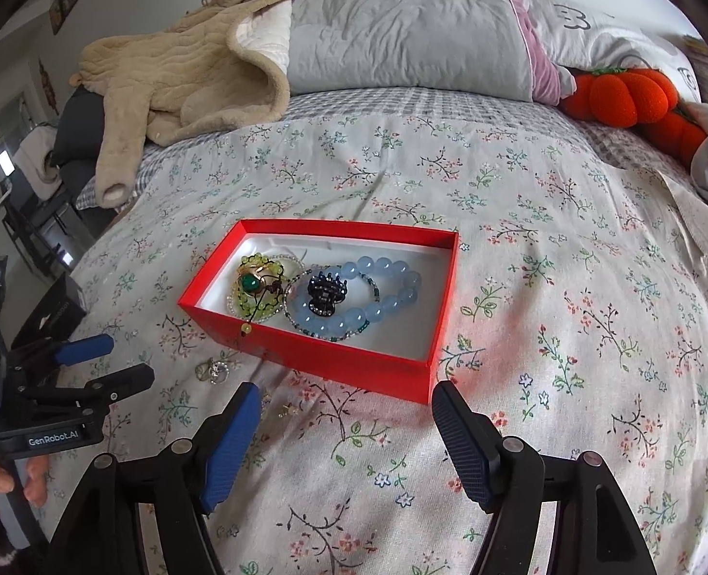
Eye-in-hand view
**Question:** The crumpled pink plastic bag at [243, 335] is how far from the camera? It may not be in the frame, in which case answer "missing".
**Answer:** missing

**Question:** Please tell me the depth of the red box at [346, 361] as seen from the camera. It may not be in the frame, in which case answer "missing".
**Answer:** around 15.1 cm

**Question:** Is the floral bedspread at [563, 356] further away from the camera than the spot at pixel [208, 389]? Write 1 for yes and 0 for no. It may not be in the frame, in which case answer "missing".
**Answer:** 0

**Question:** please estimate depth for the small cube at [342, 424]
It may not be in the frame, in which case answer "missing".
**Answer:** missing

